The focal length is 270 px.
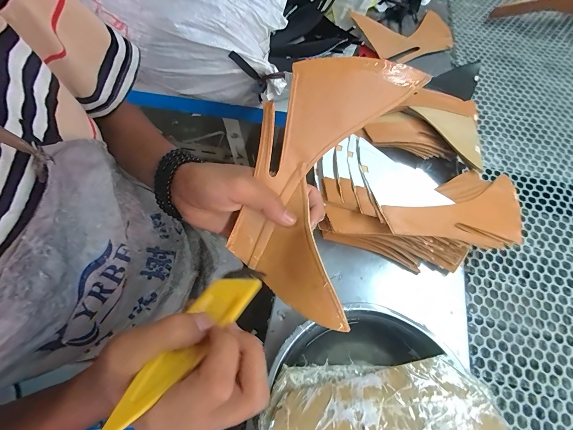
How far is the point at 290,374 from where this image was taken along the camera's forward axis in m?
0.253

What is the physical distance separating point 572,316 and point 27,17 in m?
0.683

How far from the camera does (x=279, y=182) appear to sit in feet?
0.809

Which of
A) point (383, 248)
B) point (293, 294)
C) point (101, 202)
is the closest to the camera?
point (293, 294)

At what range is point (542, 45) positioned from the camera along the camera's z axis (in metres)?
0.601

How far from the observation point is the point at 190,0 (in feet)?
1.110

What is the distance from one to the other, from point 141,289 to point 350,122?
0.337 meters

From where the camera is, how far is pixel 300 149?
9.67 inches

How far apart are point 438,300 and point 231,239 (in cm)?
28.4

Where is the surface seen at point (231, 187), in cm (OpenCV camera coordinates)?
(-4.7, -2.4, 22.8)

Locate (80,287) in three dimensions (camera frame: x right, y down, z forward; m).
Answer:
(-0.228, 0.081, 0.293)

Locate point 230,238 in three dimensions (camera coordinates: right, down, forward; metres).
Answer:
(-0.053, 0.022, 0.250)

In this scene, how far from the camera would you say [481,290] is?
14.61 inches

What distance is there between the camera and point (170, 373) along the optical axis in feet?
0.527

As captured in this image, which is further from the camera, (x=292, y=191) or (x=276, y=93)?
(x=276, y=93)

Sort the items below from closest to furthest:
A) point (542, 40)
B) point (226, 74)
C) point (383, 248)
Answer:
point (383, 248) → point (226, 74) → point (542, 40)

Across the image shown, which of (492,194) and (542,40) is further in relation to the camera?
(542,40)

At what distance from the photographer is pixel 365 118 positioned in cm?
24.5

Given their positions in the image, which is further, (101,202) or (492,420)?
(101,202)

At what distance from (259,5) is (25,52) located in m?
0.298

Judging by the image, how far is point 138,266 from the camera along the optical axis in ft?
1.207

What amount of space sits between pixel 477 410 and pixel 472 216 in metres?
0.204

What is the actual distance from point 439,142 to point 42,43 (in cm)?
49.3
